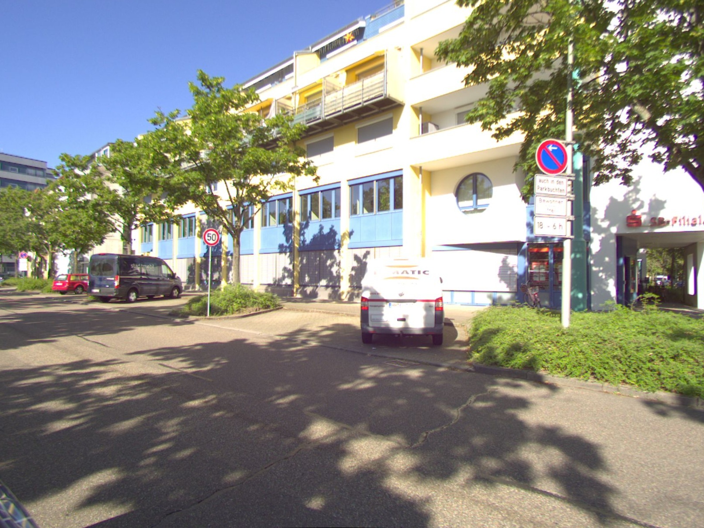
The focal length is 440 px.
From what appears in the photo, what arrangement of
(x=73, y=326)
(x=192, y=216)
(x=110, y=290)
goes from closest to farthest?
1. (x=73, y=326)
2. (x=110, y=290)
3. (x=192, y=216)

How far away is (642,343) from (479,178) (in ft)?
48.6

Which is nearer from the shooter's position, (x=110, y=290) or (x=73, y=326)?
(x=73, y=326)

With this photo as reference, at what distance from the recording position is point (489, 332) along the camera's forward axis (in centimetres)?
874

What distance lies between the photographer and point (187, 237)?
35.3 m

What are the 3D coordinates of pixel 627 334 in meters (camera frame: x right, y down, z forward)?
(4.07, 1.01, 6.66)

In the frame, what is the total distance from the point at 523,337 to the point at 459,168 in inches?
552

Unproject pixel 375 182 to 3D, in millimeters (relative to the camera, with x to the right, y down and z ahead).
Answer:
(1170, -3891, 21684)

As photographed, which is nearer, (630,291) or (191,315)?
(191,315)

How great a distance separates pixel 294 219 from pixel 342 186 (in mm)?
8411

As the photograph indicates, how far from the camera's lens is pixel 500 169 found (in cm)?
1901

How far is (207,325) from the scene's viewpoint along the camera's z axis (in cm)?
1326

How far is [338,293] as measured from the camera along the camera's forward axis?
22991 mm

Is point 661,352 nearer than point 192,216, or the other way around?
point 661,352

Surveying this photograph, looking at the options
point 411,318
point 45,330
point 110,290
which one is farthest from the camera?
point 110,290

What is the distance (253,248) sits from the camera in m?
28.8

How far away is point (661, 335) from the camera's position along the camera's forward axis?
6968mm

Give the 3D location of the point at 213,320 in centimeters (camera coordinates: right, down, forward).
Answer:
(-467, 184, 1458)

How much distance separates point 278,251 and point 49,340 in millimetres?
17329

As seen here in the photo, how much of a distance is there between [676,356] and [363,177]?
57.2ft

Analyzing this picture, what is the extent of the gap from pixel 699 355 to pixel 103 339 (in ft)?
36.7

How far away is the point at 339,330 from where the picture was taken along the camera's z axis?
478 inches

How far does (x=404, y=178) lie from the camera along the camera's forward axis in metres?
23.3
